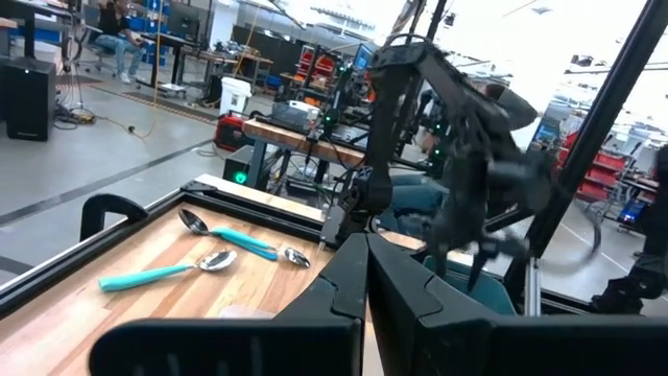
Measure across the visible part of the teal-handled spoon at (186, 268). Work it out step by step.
Physical size ≈ 19.0 cm
Opposite edges: (100, 287), (235, 258)
Apparent size = sqrt((235 - 100)^2 + (287 - 258)^2) = 138 px
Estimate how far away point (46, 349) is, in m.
0.342
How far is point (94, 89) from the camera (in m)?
4.732
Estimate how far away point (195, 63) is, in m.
5.241
